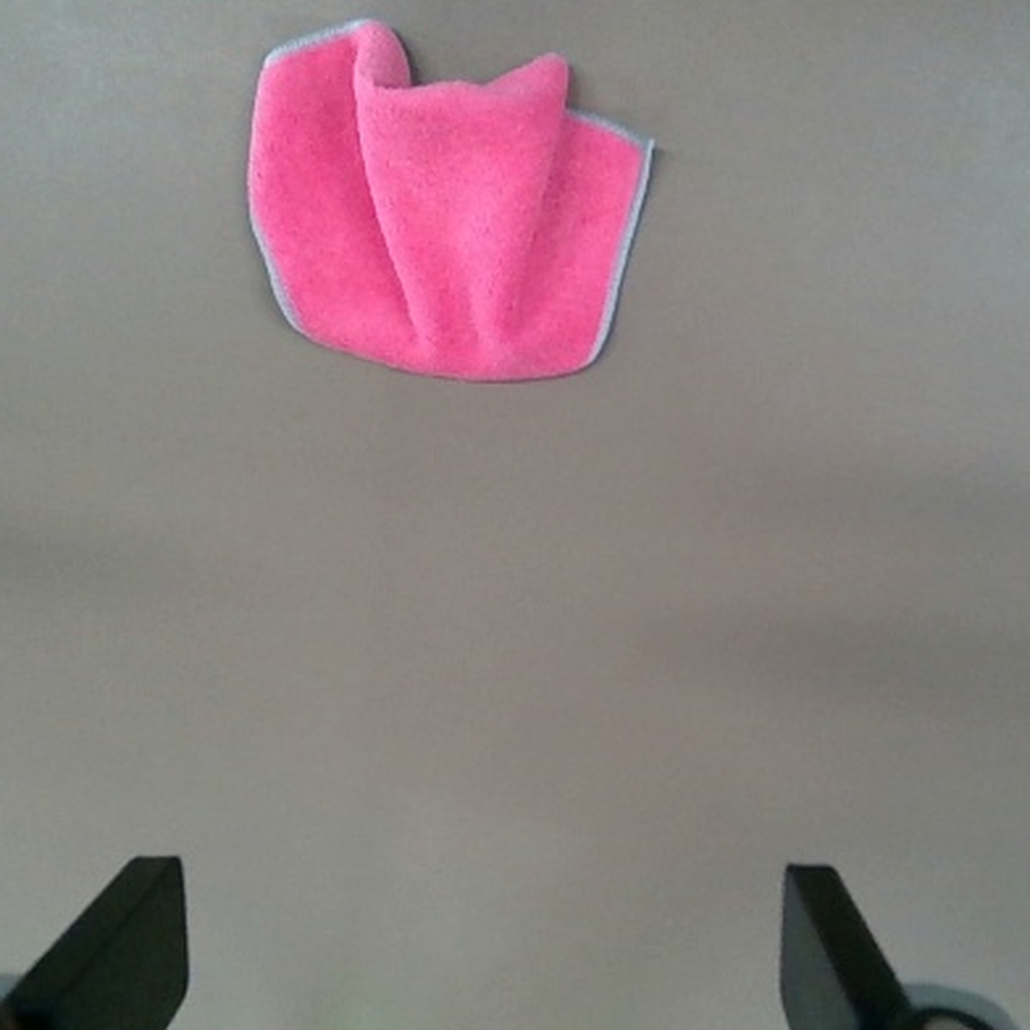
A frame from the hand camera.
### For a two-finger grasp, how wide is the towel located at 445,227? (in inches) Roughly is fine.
8 inches

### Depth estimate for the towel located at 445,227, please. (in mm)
501 millimetres

